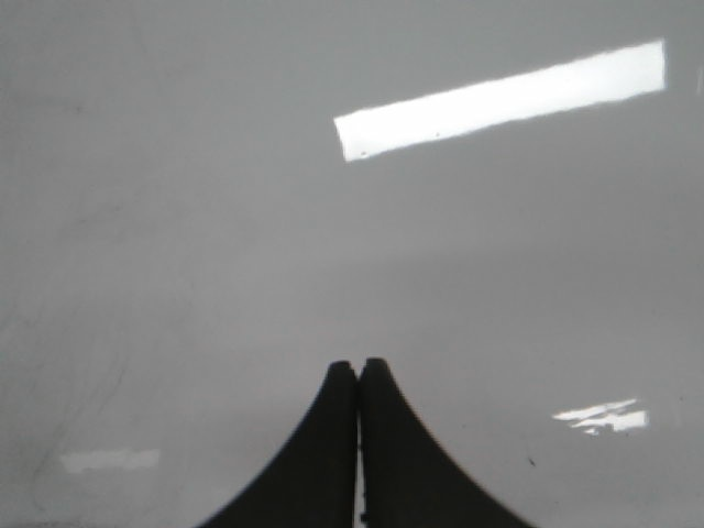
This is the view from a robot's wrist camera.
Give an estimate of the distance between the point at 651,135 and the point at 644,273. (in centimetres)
Looks like 5.8 centimetres.
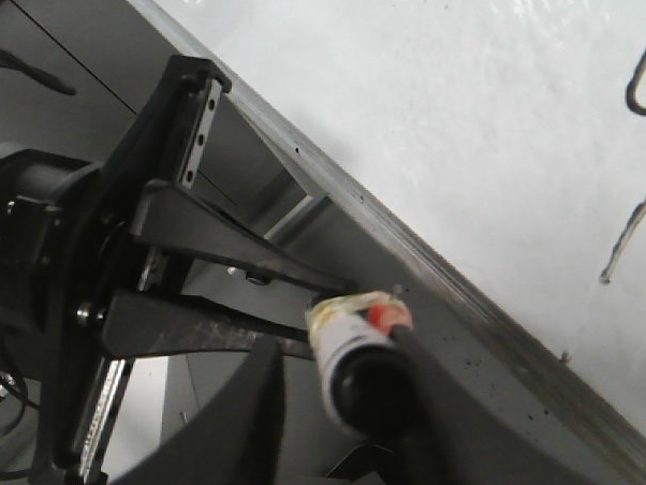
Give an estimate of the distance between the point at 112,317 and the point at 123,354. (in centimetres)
Looks like 1.3 centimetres.
